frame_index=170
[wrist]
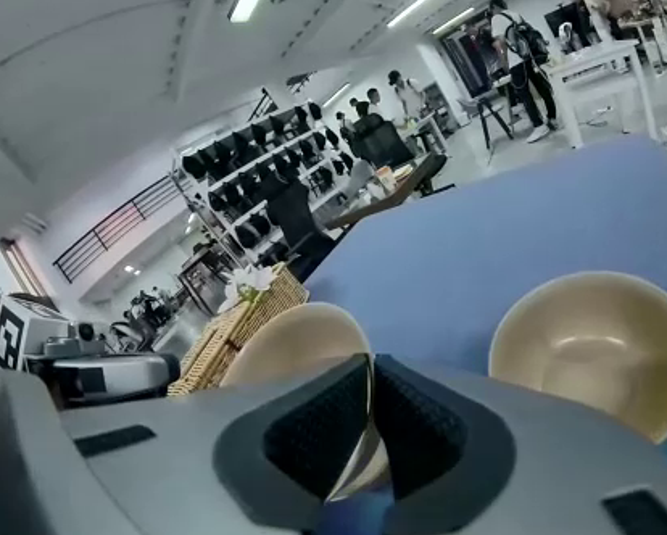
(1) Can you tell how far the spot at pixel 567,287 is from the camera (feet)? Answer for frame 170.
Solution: 0.4 ft
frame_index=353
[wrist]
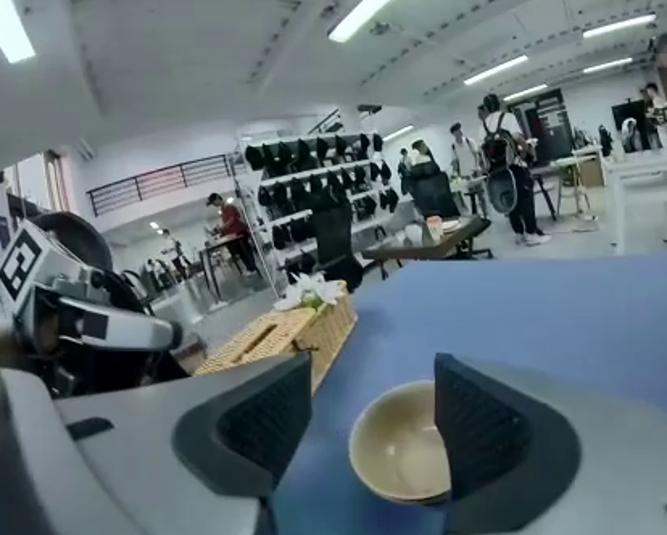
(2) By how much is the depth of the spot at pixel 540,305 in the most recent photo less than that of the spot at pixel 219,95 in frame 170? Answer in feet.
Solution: 8.7 ft
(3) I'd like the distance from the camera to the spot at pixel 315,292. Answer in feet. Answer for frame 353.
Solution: 1.5 ft
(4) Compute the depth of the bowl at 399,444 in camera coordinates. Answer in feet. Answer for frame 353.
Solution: 0.7 ft
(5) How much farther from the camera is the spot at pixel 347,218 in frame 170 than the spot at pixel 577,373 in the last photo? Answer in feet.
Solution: 4.0 ft
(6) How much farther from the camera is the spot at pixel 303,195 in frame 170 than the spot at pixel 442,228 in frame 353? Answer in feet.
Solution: 1.9 ft
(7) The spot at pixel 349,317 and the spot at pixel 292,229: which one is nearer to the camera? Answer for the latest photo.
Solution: the spot at pixel 349,317
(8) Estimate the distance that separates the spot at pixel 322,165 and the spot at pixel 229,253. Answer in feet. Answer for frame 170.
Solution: 5.6 ft
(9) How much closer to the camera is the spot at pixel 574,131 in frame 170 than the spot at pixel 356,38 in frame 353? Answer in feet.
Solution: 4.6 ft
